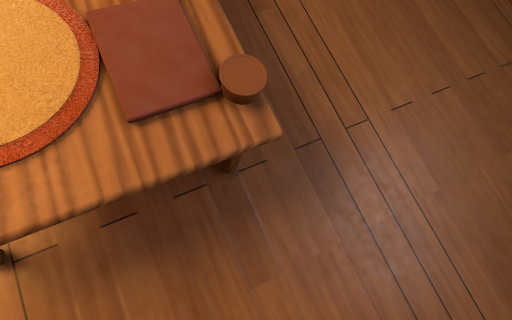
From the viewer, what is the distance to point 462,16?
156.2 cm

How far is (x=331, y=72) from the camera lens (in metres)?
1.298

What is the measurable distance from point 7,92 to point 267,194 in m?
0.800

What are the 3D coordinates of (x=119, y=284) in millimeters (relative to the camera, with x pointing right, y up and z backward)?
(-447, -408, -906)

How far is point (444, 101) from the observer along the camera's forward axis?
1358mm

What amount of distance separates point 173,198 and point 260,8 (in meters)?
0.990

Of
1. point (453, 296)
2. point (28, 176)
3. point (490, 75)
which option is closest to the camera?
point (28, 176)

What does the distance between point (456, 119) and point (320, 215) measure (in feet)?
2.837

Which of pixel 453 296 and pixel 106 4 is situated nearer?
pixel 106 4

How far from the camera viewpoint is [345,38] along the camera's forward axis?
137.4 centimetres

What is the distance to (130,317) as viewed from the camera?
2.900 ft

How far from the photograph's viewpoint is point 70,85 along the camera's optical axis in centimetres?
58.9

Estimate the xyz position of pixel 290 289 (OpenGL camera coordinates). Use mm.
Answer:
(123, -462, -987)

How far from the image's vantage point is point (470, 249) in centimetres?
114.7

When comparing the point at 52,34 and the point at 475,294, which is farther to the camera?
the point at 475,294

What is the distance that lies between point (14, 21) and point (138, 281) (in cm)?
78.5

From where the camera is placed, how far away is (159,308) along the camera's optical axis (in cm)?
90.4

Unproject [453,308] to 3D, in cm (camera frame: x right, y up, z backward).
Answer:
(75.9, -57.1, -106.3)

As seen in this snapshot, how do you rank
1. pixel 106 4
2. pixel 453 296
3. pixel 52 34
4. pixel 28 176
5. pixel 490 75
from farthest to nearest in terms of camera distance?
1. pixel 490 75
2. pixel 453 296
3. pixel 106 4
4. pixel 52 34
5. pixel 28 176

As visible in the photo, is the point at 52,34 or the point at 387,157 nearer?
the point at 52,34

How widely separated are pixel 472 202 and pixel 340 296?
74.4 cm

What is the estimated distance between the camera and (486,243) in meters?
1.167

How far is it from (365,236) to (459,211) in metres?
0.463
